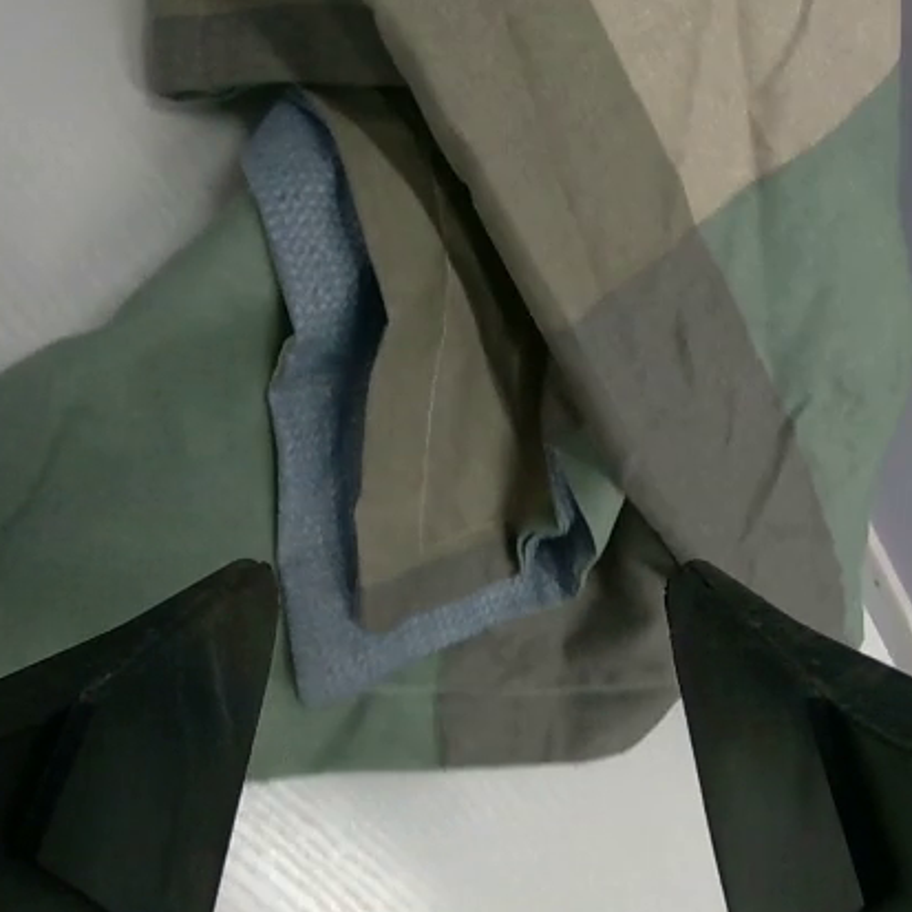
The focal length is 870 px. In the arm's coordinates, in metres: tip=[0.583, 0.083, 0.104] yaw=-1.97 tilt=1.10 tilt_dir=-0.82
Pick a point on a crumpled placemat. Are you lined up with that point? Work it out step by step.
Crumpled placemat: at (676, 274)
Where the gripper would land if lowered vertically: (317, 570)
Gap right in the picture ~ 0.055 m
Gap up in the picture ~ 0.063 m
Picture right, in the arm's axes = (cos(yaw), sin(yaw)) = (cos(-1.97), sin(-1.97)) = (-0.389, -0.921)
Picture up, in the arm's axes = (-sin(yaw), cos(yaw)) = (0.921, -0.389)
Move = gap right * picture right + gap up * picture up = 0.055 * (-0.389, -0.921) + 0.063 * (0.921, -0.389) = (0.037, -0.075) m
Target = tip + move = (0.583, 0.083) + (0.037, -0.075) = (0.620, 0.008) m
Length of the move = sqrt(0.037**2 + (-0.075)**2) = 0.084 m
Lined up (within 0.02 m)? 0.084 >= 0.02, so no
